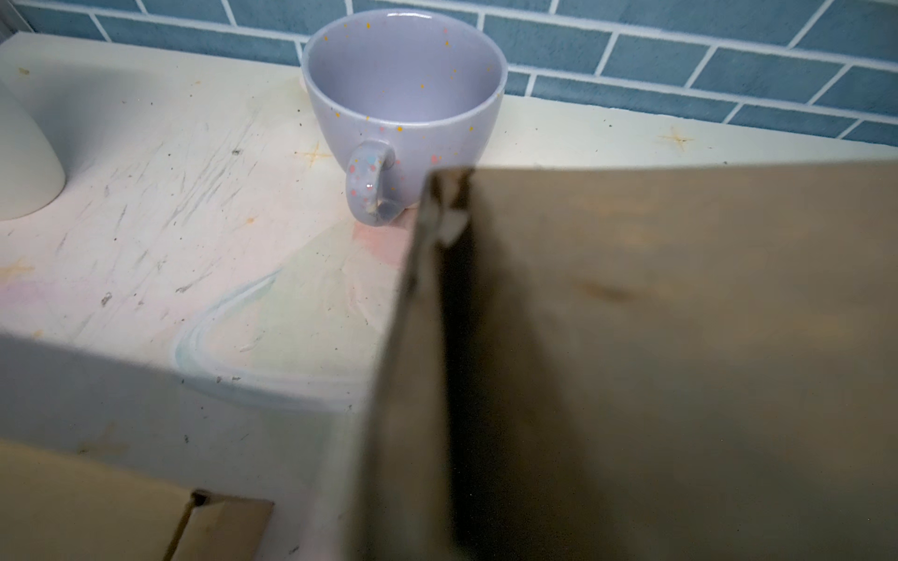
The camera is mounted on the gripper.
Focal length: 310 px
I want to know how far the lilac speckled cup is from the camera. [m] 0.234 meters
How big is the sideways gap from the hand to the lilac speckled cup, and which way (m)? left by 0.019 meters
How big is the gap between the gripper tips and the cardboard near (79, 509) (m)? 0.112 meters
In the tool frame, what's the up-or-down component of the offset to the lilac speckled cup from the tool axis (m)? up by 0.127 meters
